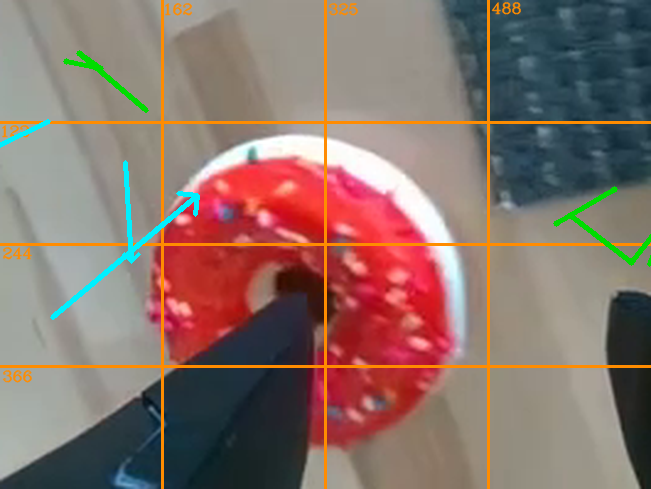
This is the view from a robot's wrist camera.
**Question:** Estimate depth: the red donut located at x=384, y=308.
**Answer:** ~12.4 cm.

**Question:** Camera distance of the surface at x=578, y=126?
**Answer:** ~12.0 cm.

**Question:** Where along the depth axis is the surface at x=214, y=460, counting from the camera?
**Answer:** ~6.6 cm.

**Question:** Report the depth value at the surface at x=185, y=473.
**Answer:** ~6.3 cm.

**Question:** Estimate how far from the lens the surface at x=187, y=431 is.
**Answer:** ~6.9 cm.

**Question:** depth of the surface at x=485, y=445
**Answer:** ~14.6 cm.

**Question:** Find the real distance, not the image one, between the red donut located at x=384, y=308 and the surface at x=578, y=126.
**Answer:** ~4.1 cm.

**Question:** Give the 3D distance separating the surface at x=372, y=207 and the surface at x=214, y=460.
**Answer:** ~6.1 cm.

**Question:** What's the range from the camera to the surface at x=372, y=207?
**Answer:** ~12.1 cm.

